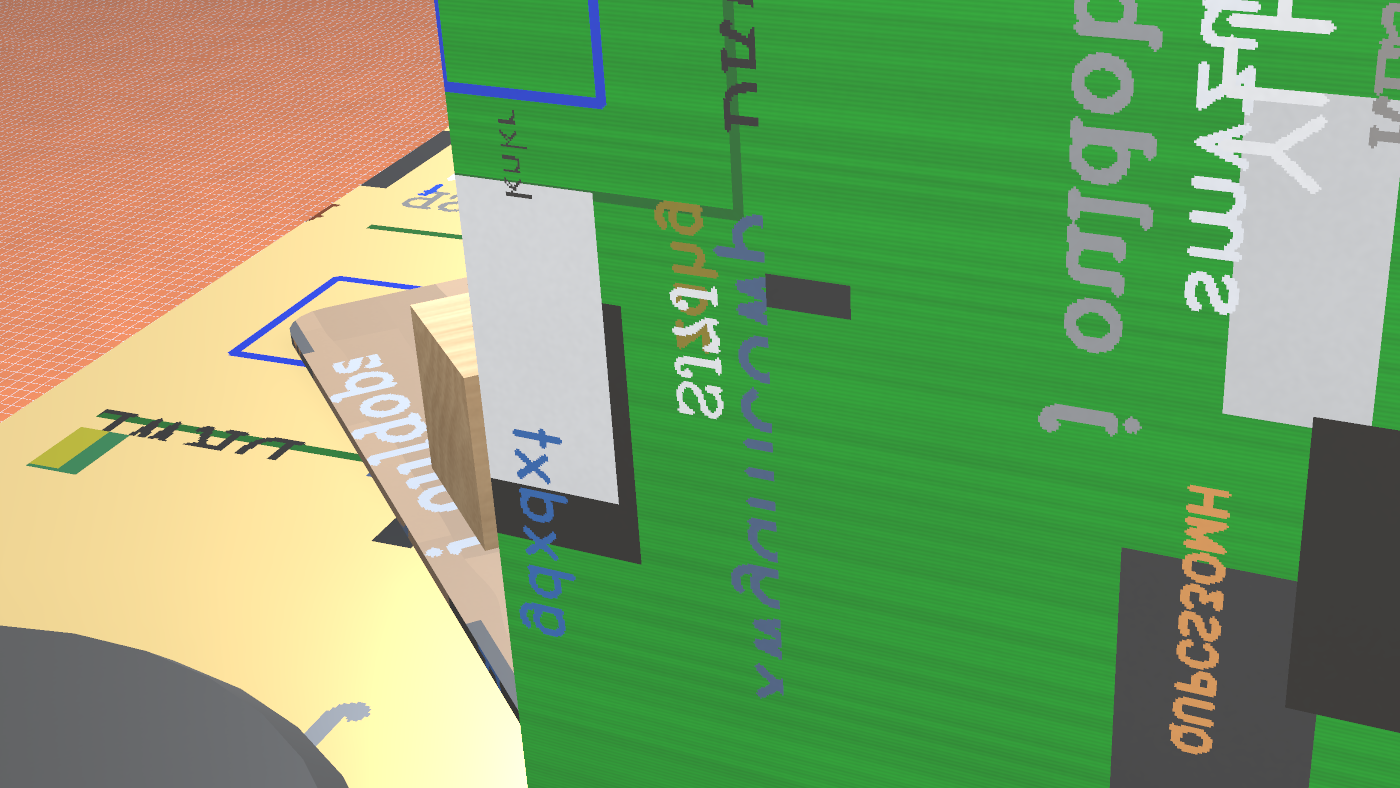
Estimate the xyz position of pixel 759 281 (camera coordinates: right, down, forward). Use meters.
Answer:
(0.005, -0.010, 0.172)

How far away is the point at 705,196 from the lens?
0.559ft

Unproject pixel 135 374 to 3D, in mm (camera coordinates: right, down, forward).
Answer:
(-122, -4, 425)

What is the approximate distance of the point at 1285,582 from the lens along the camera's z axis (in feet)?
0.529

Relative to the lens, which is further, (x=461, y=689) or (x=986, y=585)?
(x=461, y=689)

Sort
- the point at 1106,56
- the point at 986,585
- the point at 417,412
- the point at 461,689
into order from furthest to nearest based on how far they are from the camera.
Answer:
the point at 417,412 > the point at 461,689 > the point at 986,585 > the point at 1106,56

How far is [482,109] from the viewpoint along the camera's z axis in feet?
0.581

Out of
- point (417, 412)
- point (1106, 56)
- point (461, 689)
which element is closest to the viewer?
point (1106, 56)

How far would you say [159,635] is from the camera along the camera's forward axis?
33.2cm

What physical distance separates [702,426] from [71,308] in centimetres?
192.1

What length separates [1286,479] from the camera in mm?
157

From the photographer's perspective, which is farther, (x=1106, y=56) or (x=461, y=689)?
(x=461, y=689)

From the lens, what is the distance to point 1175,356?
15.7cm

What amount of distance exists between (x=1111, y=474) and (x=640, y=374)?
4.5 cm

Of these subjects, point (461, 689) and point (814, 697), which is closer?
point (814, 697)

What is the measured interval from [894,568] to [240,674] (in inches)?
6.78

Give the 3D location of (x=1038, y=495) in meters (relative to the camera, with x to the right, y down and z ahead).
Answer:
(0.029, 0.009, 0.168)

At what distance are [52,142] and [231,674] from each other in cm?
229.4

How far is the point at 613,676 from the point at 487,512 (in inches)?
5.71

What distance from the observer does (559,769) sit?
21.1cm

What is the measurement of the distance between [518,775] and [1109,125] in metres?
0.172

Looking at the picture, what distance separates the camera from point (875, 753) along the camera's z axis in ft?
0.621

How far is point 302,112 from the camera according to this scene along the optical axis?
251.4 cm
